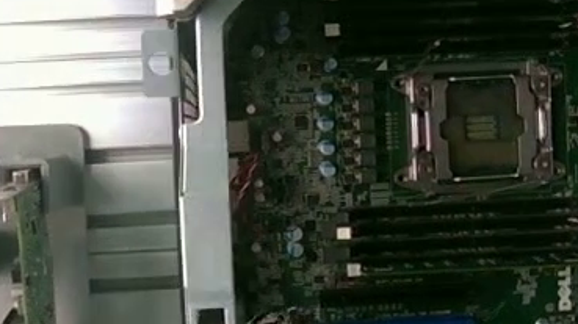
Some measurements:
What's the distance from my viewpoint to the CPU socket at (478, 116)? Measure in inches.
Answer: 14.2 in
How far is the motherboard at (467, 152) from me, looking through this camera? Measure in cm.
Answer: 36.0 cm
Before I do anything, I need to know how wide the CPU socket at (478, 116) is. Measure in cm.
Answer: 8.4 cm
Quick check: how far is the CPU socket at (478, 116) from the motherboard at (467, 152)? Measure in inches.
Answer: 0.9 in
